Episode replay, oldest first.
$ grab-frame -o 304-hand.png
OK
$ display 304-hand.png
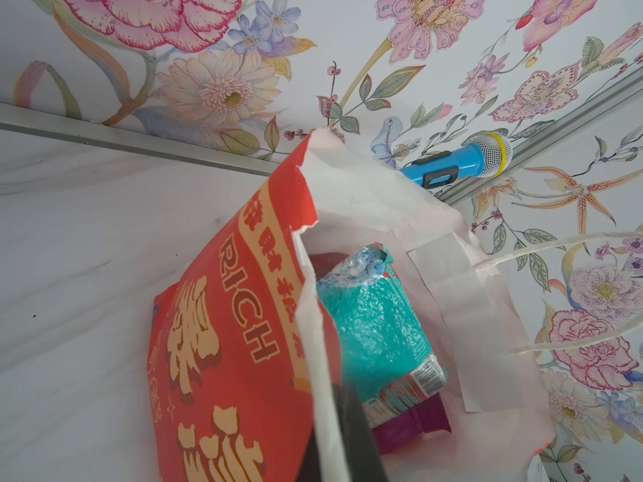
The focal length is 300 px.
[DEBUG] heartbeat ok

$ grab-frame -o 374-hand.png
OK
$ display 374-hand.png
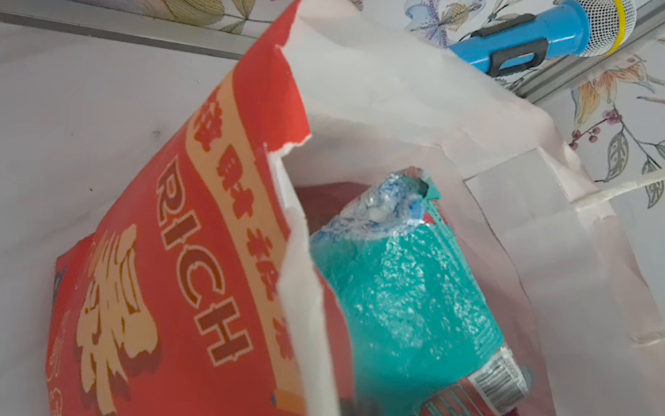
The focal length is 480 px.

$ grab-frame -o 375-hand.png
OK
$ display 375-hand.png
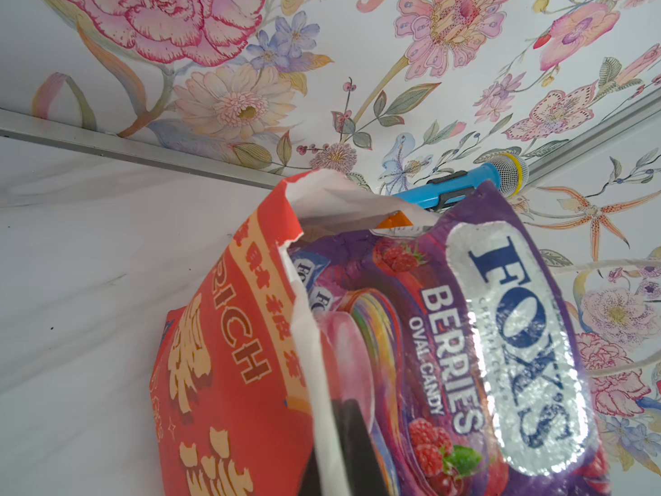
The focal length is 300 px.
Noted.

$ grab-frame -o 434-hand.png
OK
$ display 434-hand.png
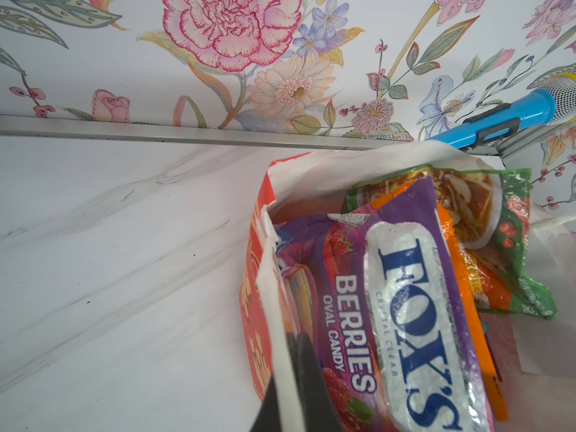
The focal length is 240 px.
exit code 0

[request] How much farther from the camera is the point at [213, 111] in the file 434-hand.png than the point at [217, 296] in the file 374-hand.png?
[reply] 10.4 inches.
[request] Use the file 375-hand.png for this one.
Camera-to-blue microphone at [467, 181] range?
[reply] 13.7 inches.
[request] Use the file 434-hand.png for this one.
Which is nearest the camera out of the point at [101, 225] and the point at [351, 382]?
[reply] The point at [351, 382].
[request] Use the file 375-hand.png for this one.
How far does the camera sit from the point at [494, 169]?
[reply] 13.8 inches.
